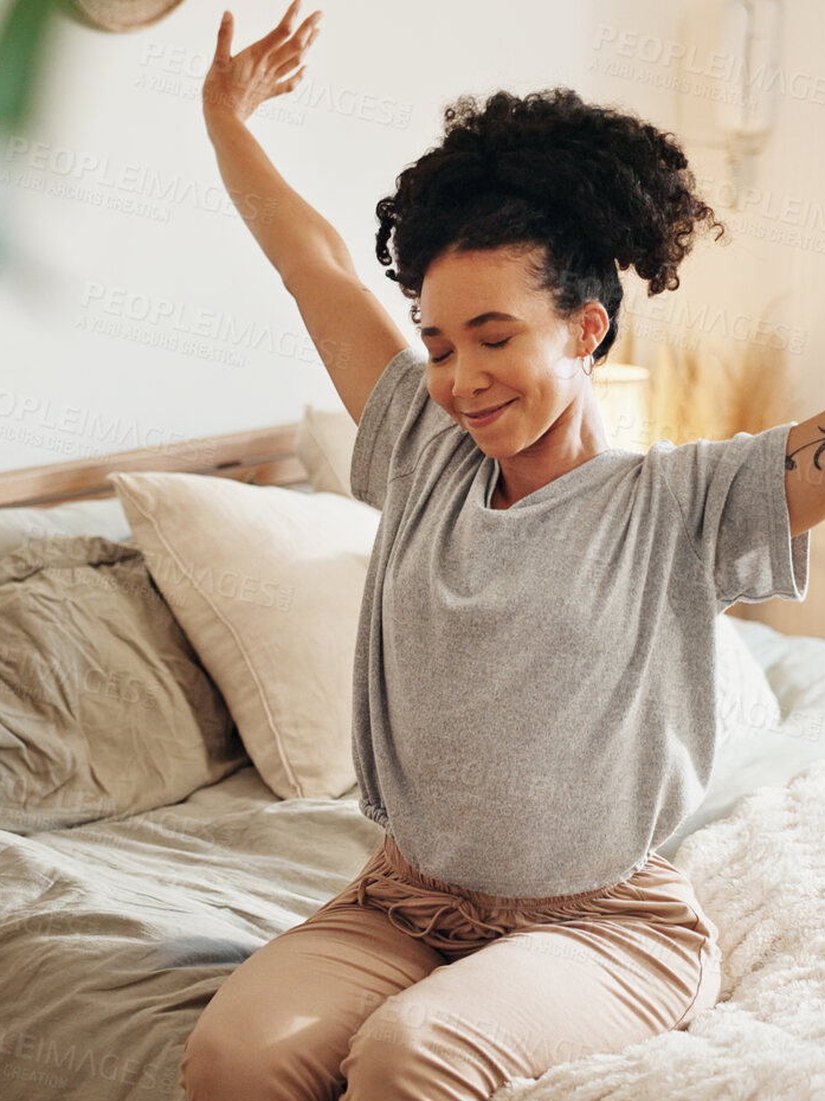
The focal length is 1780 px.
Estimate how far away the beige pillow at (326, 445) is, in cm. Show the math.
Opposite edges: (325, 410), (325, 492)
Physical size ≈ 13.4 cm
Size in pixels = 492 − 410 = 82 px
Distance from the camera = focal length × physical size ÷ size in pixels = 1780 × 13.4 ÷ 82 = 290.9 cm
